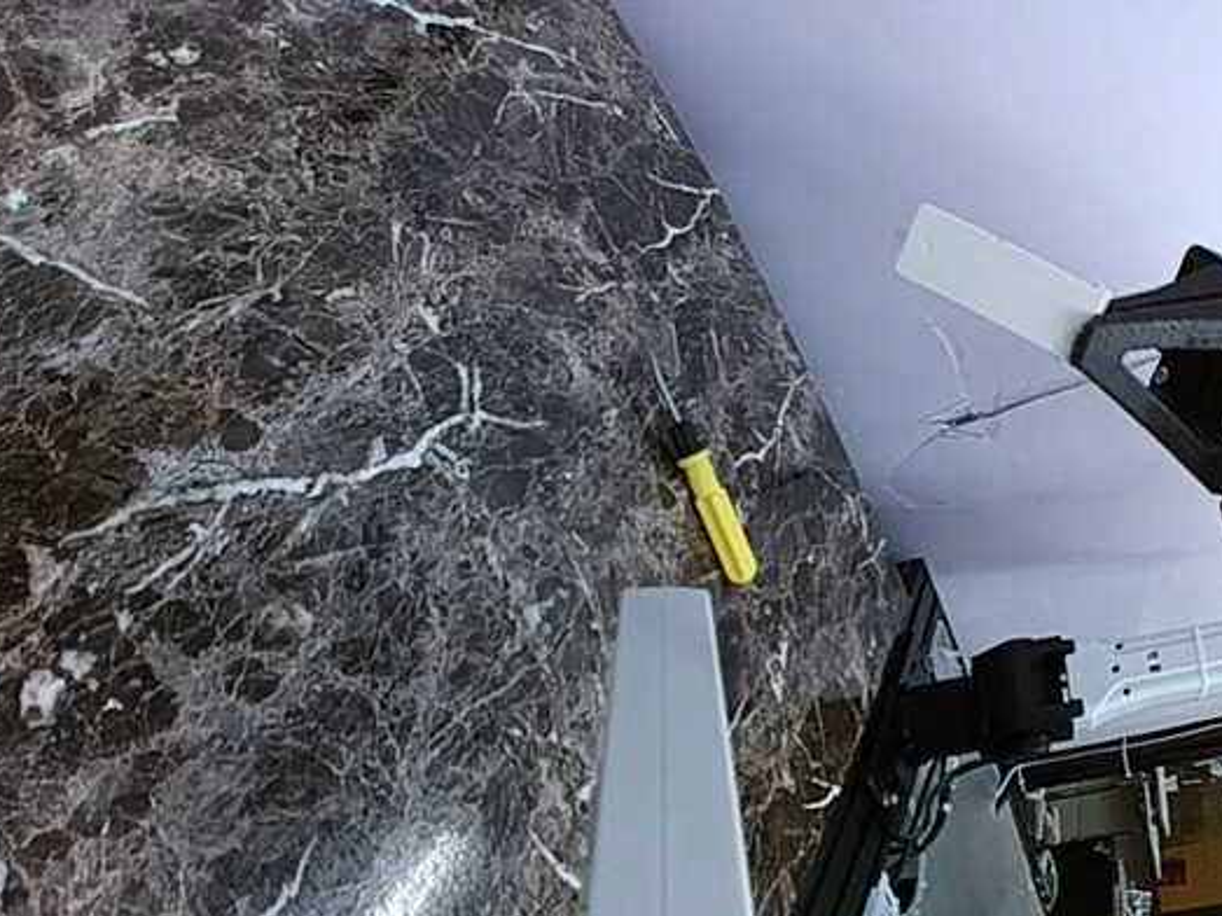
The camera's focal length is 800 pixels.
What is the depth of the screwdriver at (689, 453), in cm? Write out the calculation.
Actual size: about 14.1 cm
Opposite edges: (651, 366), (748, 584)
Size in pixels = sqrt((748 - 651)^2 + (584 - 366)^2) = 239 px
Distance from the camera = focal length * actual size / size in pixels = 800 * 14.1 / 239 = 47.2 cm
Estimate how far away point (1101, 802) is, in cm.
365.3
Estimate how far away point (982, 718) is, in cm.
56.5
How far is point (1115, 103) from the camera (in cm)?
51.1
